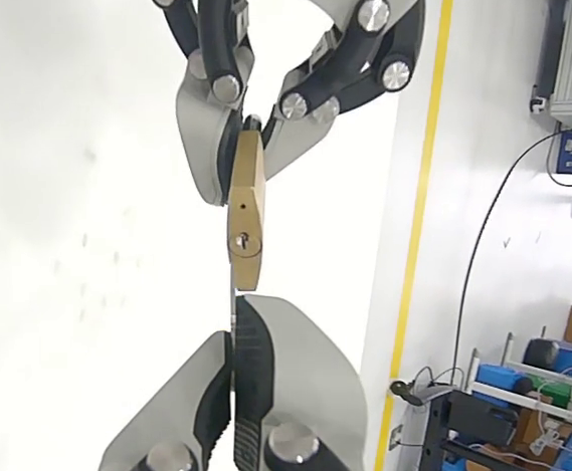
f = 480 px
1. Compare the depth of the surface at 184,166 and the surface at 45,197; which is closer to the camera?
The surface at 45,197
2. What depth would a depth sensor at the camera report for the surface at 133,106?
Approximately 11.8 in
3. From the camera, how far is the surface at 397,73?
Approximately 6.4 in
